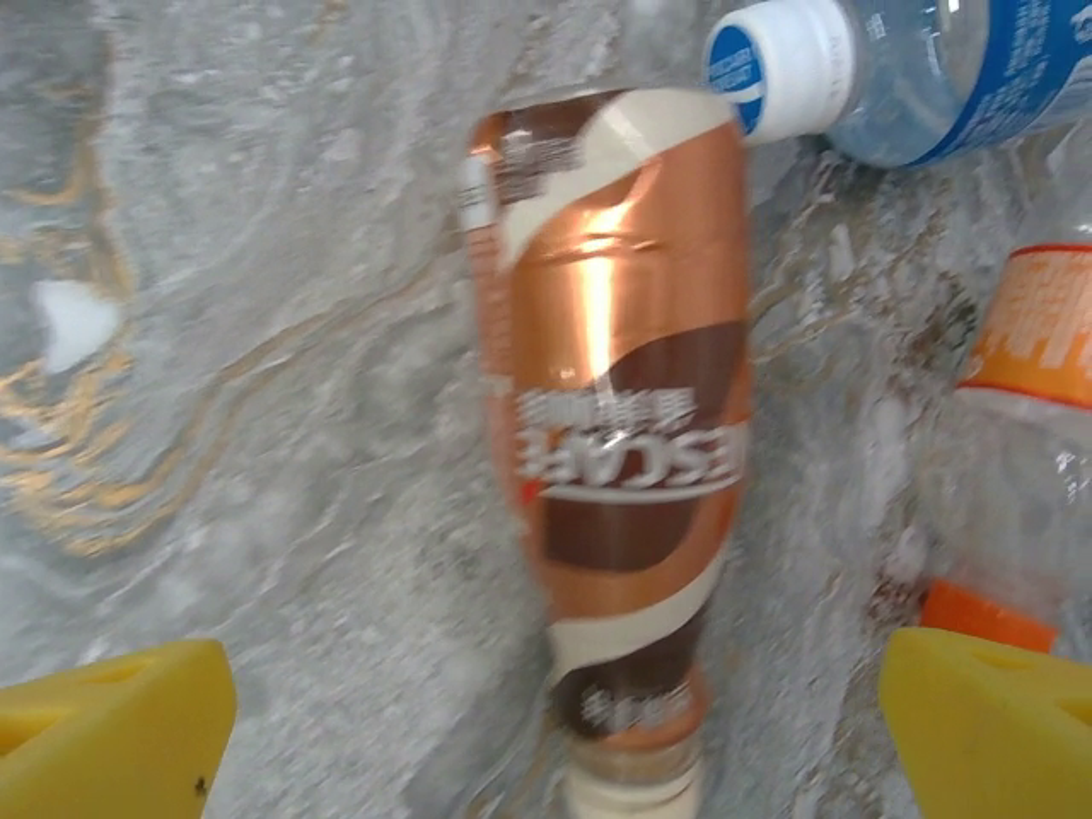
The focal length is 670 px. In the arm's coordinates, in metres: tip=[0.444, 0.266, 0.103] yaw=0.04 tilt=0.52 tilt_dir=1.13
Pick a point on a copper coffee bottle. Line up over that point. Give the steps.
Copper coffee bottle: pixel (615, 444)
Where the gripper would land: (473, 553)
Gap right in the image ≈ 0.018 m
Gap up in the image ≈ 0.029 m
Image right, in the arm's axes = (cos(yaw), sin(yaw)) = (cos(0.04), sin(0.04)) = (0.999, 0.040)
Image up, in the arm's axes = (-sin(yaw), cos(yaw)) = (-0.040, 0.999)
Move = gap right · image right + gap up · image up = 0.018 · (0.999, 0.040) + 0.029 · (-0.040, 0.999) = (0.017, 0.030) m
Target = tip + move = (0.444, 0.266) + (0.017, 0.030) = (0.461, 0.296) m
Distance to move = √(0.017² + 0.030²) = 0.034 m
Lined up before the move (within 0.02 m)? 0.034 ≥ 0.02, so no
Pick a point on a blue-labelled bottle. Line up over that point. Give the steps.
Blue-labelled bottle: pixel (929, 60)
Where the gripper would land: (473, 553)
Gap right in the image ≈ 0.096 m
Gap up in the image ≈ 0.112 m
Image right, in the arm's axes = (cos(yaw), sin(yaw)) = (cos(0.04), sin(0.04)) = (0.999, 0.040)
Image up, in the arm's axes = (-sin(yaw), cos(yaw)) = (-0.040, 0.999)
Move = gap right · image right + gap up · image up = 0.096 · (0.999, 0.040) + 0.112 · (-0.040, 0.999) = (0.091, 0.116) m
Target = tip + move = (0.444, 0.266) + (0.091, 0.116) = (0.535, 0.382) m
Distance to move = √(0.091² + 0.116²) = 0.147 m
Lined up before the move (within 0.02 m)? 0.147 ≥ 0.02, so no
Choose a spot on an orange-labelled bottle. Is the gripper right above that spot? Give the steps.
Orange-labelled bottle: pixel (1033, 391)
Where the gripper would land: (473, 553)
Gap right in the image ≈ 0.136 m
Gap up in the image ≈ 0.039 m
Image right, in the arm's axes = (cos(yaw), sin(yaw)) = (cos(0.04), sin(0.04)) = (0.999, 0.040)
Image up, in the arm's axes = (-sin(yaw), cos(yaw)) = (-0.040, 0.999)
Move = gap right · image right + gap up · image up = 0.136 · (0.999, 0.040) + 0.039 · (-0.040, 0.999) = (0.134, 0.044) m
Target = tip + move = (0.444, 0.266) + (0.134, 0.044) = (0.578, 0.310) m
Distance to move = √(0.134² + 0.044²) = 0.141 m
Lined up (within 0.02 m)? 0.141 ≥ 0.02, so no
